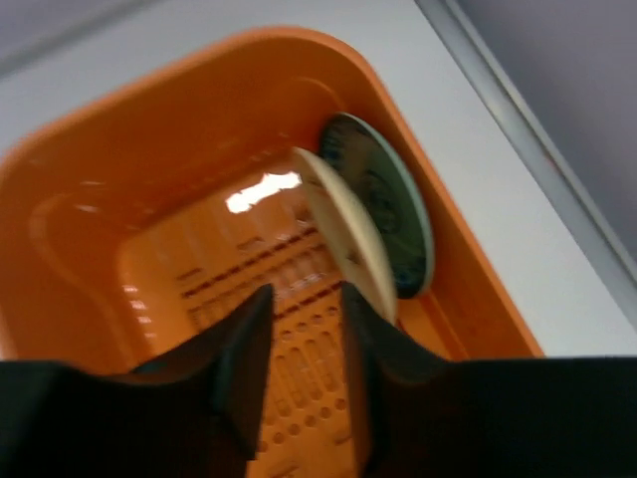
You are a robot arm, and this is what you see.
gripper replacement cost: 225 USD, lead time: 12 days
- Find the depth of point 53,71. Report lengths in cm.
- 43.0 cm
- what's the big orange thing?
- It's a plastic bin with slots in its base.
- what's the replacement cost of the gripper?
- The gripper replacement costs 225 USD.
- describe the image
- A wrist camera looks down past dark gripper fingers into an orange plastic container holding a pale plate-like disc and a dark green one, with a white surface around it.
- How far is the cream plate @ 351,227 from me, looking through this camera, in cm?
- 22.4 cm
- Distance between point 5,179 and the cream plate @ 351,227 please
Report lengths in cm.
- 21.1 cm
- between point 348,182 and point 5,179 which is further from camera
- point 348,182
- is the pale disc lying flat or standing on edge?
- It's standing on edge, leaning to one side.
